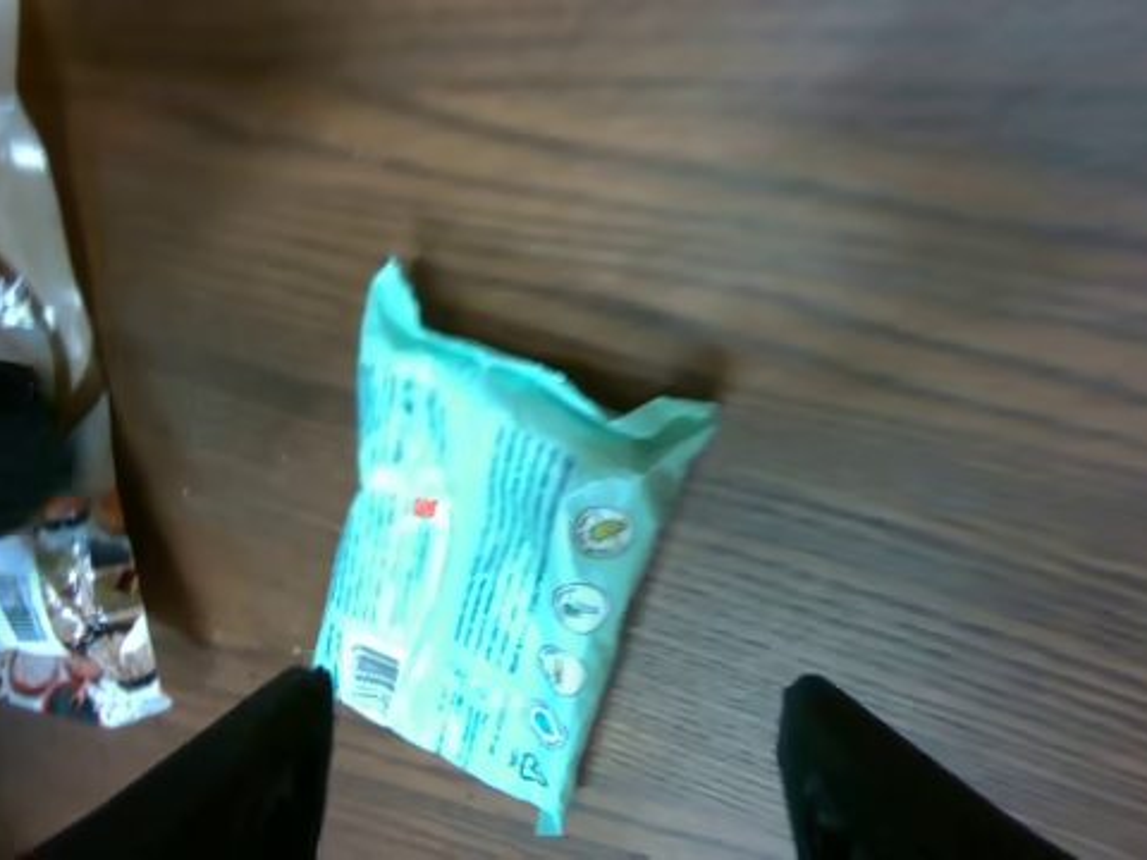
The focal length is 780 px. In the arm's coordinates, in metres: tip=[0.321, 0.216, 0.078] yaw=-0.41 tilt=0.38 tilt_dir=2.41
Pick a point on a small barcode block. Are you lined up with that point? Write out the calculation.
Small barcode block: at (371, 674)
Going straight down, the gripper lands at: (700, 477)
Error right in the image ≈ -0.078 m
Error up in the image ≈ -0.060 m
Image right, in the arm's axes = (cos(yaw), sin(yaw)) = (cos(-0.41), sin(-0.41)) = (0.917, -0.399)
Image up, in the arm's axes = (-sin(yaw), cos(yaw)) = (0.399, 0.917)
Move = error right * image right + error up * image up = -0.078 * (0.917, -0.399) + (-0.060) * (0.399, 0.917) = (-0.095, -0.024) m
New position = tip + move = (0.321, 0.216) + (-0.095, -0.024) = (0.226, 0.192) m
Distance to move = sqrt((-0.095)^2 + (-0.024)^2) = 0.098 m
Lined up (within 0.02 m)? 0.098 >= 0.02, so no
